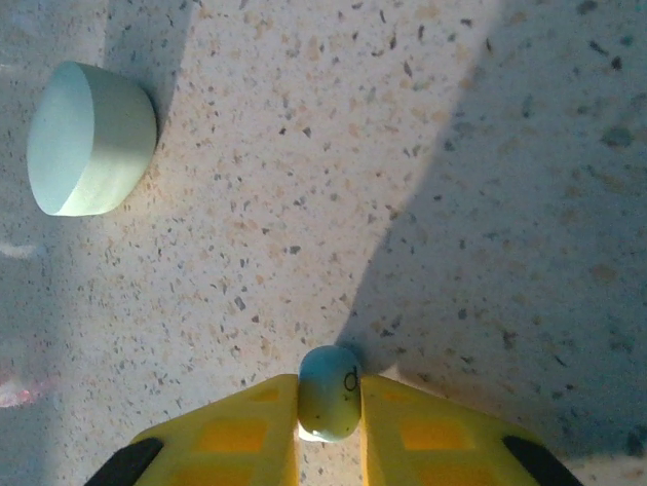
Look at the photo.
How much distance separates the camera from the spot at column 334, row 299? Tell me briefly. Approximately 10.3 cm.
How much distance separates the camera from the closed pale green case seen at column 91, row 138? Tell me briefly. Approximately 12.4 cm.
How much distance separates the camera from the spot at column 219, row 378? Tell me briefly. Approximately 13.3 cm.
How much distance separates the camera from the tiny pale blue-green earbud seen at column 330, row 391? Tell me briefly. Approximately 8.7 cm.
